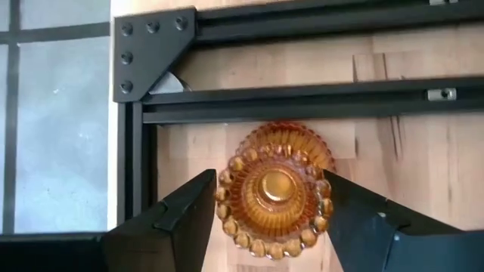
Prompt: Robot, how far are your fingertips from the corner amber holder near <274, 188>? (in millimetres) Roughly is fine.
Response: 12mm

